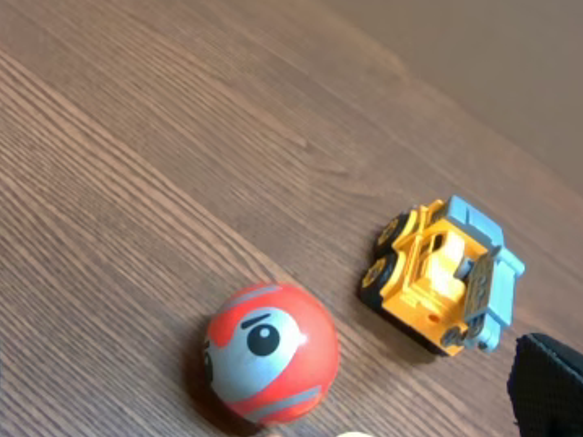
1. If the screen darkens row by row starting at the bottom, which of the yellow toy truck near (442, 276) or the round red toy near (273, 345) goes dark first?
the round red toy
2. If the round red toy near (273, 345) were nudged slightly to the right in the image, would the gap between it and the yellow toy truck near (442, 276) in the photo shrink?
yes
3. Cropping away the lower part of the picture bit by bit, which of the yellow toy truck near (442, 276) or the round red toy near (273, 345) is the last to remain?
the yellow toy truck
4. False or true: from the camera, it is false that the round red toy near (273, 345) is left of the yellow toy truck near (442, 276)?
false
